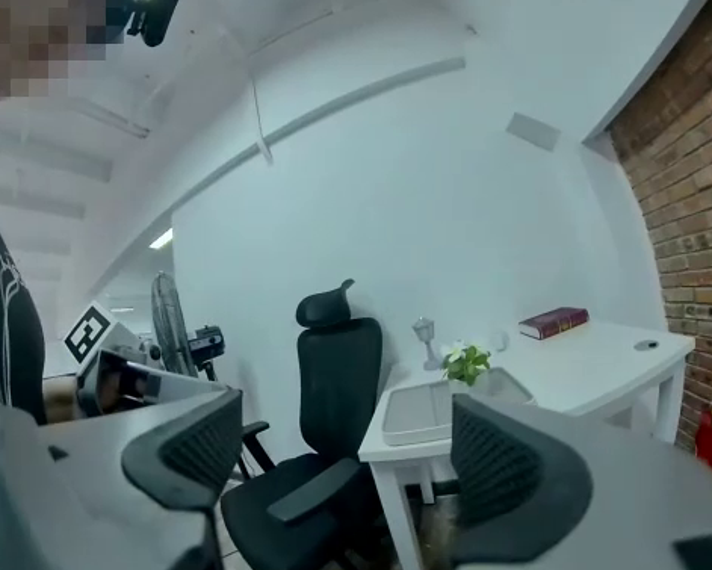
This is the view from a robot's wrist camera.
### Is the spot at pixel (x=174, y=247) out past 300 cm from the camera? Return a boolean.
false

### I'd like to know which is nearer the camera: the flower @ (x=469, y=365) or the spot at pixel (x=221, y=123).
the flower @ (x=469, y=365)

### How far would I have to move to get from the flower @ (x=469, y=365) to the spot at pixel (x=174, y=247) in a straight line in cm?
192.9 cm

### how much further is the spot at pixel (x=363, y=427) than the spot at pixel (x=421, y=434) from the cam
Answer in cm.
30.6 cm

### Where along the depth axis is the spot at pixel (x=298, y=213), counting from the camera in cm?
111.4 cm

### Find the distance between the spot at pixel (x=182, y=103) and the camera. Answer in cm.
142.6 cm

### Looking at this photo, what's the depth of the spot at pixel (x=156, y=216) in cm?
144.5 cm

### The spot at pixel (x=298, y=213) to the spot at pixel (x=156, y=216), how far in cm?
139.1 cm

